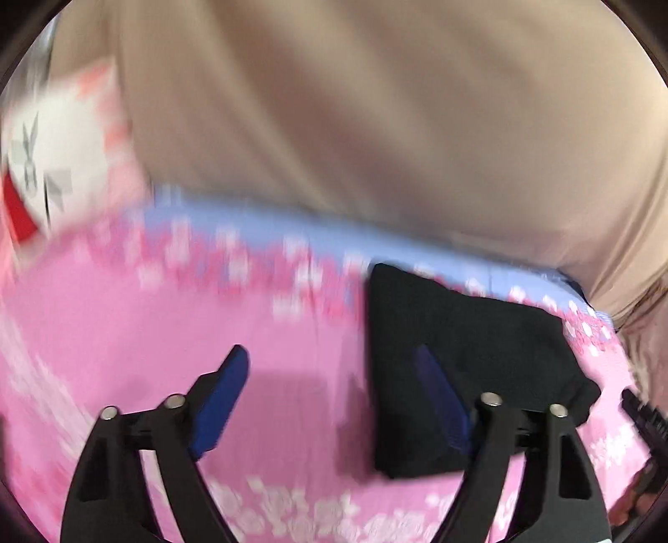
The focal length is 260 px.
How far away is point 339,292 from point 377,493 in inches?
9.24

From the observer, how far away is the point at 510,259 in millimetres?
391

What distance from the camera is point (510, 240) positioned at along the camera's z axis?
0.340 meters

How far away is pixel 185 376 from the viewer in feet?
0.663

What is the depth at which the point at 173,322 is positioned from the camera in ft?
0.795

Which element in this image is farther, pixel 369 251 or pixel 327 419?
pixel 369 251

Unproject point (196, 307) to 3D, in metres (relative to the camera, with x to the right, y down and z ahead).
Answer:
(-0.162, 0.033, 0.265)

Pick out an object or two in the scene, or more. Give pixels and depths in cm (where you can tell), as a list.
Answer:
- pink floral bedsheet [125,326]: 21.9 cm
- black pants [468,359]

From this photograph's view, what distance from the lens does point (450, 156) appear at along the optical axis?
0.821ft

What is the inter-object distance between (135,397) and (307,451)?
0.554 ft

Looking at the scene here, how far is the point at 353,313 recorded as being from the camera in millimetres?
304

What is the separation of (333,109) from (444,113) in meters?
0.119

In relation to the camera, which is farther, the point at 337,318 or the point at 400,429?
the point at 337,318

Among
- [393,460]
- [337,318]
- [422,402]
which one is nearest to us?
[393,460]

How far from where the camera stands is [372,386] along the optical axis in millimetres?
220

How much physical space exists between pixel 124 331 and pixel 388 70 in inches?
15.59

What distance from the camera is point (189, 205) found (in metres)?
0.420

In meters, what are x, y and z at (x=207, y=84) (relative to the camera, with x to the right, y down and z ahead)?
(-0.165, -0.250, 0.228)
